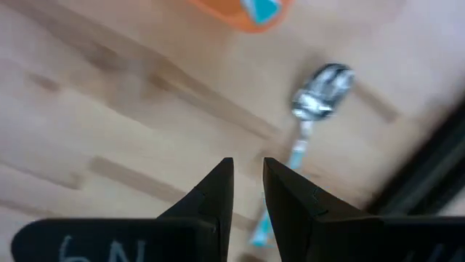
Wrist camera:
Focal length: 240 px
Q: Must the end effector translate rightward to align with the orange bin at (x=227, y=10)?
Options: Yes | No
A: No
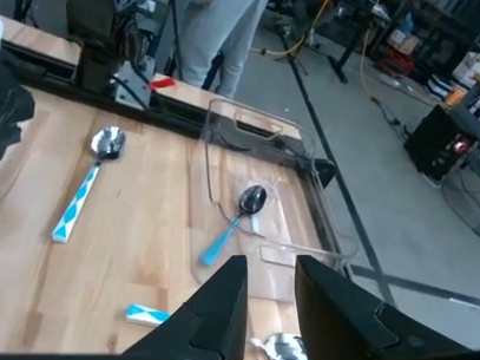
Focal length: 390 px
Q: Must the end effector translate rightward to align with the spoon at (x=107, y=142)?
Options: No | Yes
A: No
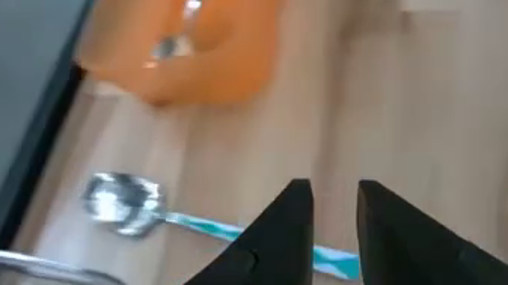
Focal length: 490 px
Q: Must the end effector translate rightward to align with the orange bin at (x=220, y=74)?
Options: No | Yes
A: No
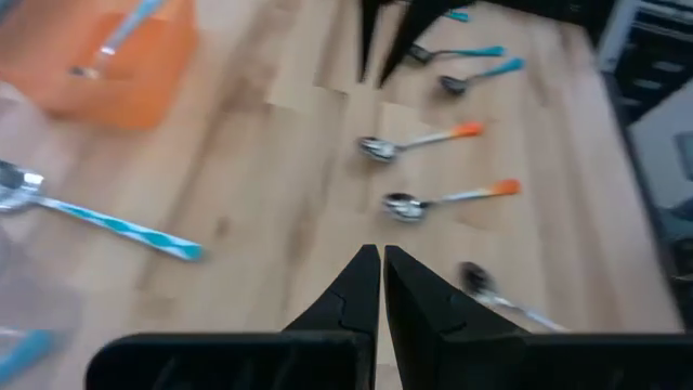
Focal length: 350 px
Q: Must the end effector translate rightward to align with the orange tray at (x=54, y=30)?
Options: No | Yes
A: No
